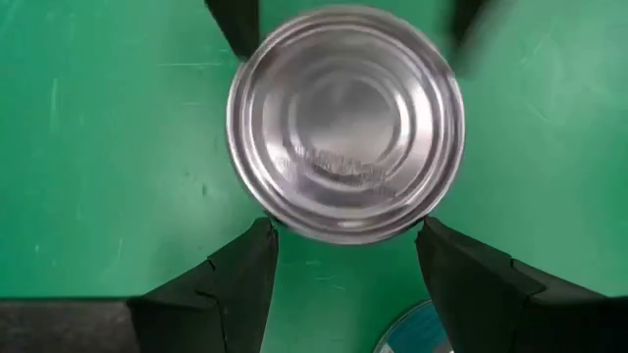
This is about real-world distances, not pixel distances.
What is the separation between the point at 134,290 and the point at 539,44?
0.709ft

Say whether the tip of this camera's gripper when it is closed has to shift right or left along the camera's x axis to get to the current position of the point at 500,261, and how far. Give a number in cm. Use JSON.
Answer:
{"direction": "right", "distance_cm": 3.2}

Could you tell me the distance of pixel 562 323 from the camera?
50 millimetres

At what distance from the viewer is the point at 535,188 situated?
15.0cm

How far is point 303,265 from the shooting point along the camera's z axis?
0.135m

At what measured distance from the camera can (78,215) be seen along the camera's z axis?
0.127 meters

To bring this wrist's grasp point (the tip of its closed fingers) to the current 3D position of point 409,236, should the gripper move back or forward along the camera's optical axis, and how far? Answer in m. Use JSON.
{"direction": "forward", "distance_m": 0.032}

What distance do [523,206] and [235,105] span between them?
137 mm

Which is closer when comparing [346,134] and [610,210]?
[346,134]

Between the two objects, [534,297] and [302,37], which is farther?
[302,37]

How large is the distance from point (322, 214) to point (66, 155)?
4.21 inches

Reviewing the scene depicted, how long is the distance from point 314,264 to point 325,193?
0.037 meters

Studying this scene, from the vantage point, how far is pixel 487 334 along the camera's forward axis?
0.069m

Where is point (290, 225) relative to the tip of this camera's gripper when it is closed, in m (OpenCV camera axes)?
(-0.019, -0.003, 0.003)

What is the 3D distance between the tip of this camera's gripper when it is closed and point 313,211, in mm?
14

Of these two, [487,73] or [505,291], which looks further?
[487,73]

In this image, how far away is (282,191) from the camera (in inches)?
4.49

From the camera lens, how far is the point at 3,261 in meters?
0.123

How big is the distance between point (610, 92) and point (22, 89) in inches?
10.55

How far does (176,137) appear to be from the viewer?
13.3 cm

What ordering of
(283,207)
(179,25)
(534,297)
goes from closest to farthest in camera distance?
1. (534,297)
2. (283,207)
3. (179,25)

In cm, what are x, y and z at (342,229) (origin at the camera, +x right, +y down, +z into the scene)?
(0.9, 1.8, 11.3)

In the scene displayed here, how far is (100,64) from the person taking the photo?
0.131 meters

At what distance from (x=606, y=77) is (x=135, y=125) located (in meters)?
0.224

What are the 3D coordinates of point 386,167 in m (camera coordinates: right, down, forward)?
(0.026, -0.005, 0.118)

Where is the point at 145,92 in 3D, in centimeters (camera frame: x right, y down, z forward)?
(-7.2, -3.7, 13.2)

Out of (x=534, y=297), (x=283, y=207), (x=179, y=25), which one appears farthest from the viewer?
(x=179, y=25)
